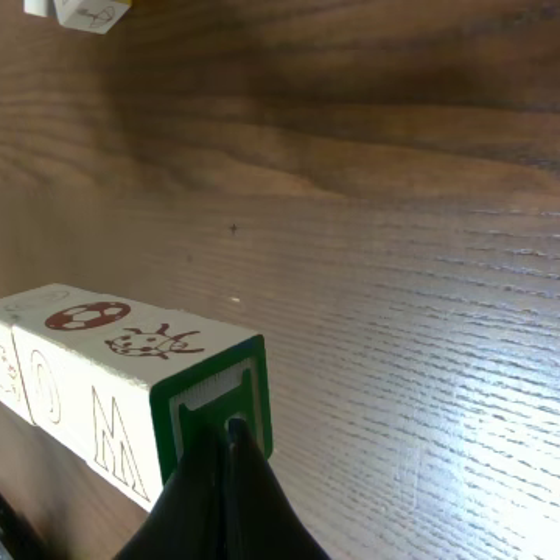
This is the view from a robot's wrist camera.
What tool-frame translation puts the tip on the green-faced cube at column 143, row 372? Use a full sentence. -> For the jaws to reach the green-faced cube at column 143, row 372, they need to travel 0.5 inches left, 0.6 inches up and 0.3 inches forward.
